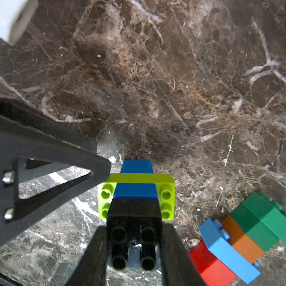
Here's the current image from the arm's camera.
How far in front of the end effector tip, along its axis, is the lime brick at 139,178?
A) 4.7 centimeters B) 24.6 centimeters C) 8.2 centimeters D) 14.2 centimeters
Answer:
A)
